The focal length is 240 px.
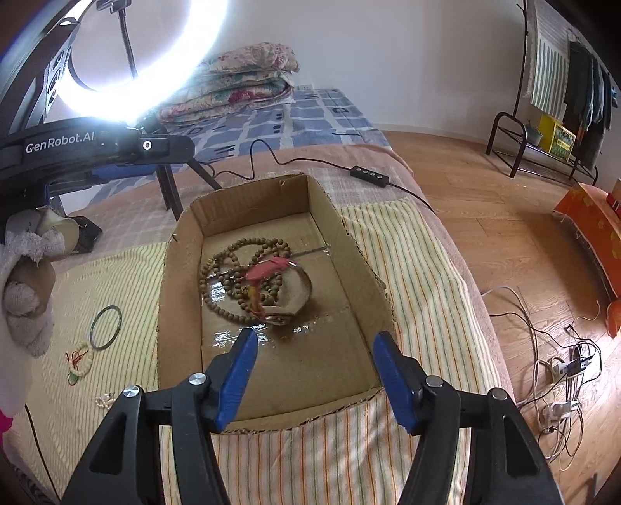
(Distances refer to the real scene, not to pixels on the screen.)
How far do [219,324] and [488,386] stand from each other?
27.8 centimetres

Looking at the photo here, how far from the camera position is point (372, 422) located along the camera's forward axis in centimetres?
16.8

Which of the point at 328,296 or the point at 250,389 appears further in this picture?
the point at 328,296

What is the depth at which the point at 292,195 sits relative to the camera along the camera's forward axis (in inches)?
11.84

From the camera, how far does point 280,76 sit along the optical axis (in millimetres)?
752

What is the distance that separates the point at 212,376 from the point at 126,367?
22.8cm

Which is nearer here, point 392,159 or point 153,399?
point 153,399

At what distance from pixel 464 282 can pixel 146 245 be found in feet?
1.518

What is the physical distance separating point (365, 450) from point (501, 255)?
85.7 cm

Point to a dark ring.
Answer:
(105, 327)

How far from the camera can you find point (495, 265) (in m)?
0.647

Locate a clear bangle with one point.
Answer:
(299, 295)

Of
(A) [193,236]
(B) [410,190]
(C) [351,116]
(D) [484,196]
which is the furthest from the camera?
(D) [484,196]

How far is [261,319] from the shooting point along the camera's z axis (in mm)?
217

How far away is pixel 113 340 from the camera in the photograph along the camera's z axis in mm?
218

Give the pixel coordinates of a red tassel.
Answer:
[267,267]

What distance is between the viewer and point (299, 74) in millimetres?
1104

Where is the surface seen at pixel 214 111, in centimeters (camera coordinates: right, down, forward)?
(-44.6, -72.3, 84.3)

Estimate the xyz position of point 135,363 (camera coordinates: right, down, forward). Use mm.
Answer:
(-202, 106, 201)

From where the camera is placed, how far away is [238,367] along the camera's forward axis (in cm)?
8.5
